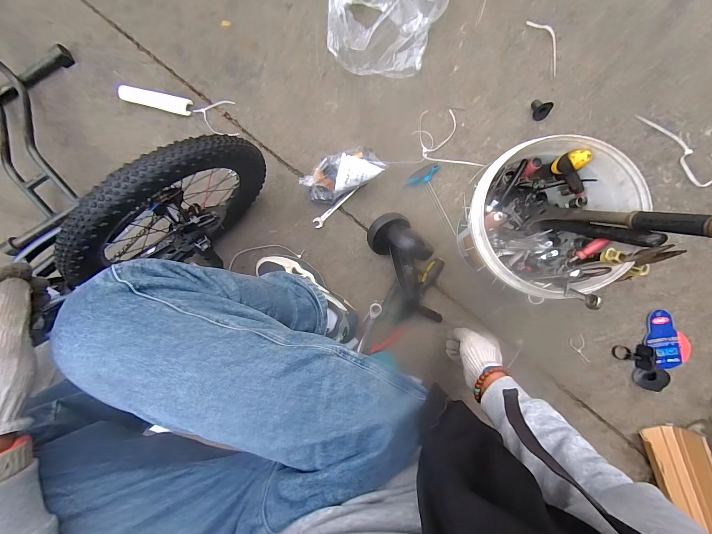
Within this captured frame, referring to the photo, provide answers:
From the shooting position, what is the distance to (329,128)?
0.822 meters

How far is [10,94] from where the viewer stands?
86.4cm

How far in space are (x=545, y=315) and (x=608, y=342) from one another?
14.8cm

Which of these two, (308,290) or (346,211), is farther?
(346,211)

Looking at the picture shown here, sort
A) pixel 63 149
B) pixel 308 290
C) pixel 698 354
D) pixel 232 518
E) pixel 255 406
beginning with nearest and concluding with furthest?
pixel 255 406
pixel 232 518
pixel 308 290
pixel 698 354
pixel 63 149

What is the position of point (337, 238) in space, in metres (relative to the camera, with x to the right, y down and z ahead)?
(-0.047, -0.072, 0.805)

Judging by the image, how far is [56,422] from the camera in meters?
0.397

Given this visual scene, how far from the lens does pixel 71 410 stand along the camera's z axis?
1.396ft

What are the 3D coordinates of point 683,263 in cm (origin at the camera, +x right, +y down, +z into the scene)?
(74.3, -0.8, 71.7)

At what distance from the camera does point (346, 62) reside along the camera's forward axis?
2.589ft

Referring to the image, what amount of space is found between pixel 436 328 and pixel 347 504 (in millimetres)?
482

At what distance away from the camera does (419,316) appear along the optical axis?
748 millimetres

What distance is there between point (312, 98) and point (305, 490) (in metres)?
0.838

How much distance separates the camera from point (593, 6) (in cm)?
77.1

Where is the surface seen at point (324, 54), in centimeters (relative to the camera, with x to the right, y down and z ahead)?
(-8.1, -55.6, 82.8)

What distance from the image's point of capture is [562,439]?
1.327ft

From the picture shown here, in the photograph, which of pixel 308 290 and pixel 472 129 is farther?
pixel 472 129

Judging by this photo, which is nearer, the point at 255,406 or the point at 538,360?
the point at 255,406

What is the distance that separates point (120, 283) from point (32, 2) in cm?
115.8

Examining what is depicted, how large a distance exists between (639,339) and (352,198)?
29.12 inches

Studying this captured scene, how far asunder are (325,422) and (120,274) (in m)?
0.275

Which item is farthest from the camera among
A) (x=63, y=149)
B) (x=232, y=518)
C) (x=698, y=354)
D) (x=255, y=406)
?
(x=63, y=149)

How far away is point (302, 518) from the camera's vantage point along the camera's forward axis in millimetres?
328
